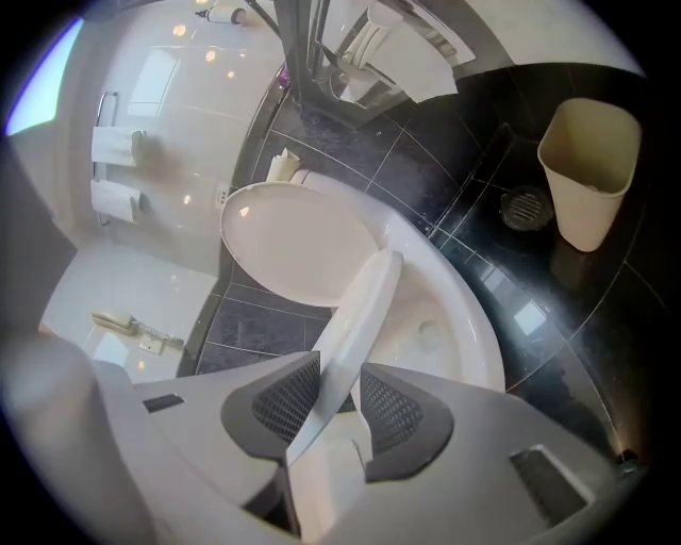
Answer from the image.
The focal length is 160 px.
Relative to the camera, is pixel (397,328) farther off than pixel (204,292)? no
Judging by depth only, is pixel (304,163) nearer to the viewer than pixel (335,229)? no
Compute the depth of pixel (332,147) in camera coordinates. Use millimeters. around 456 mm
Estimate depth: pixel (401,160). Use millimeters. around 510 mm
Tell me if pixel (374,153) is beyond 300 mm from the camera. yes
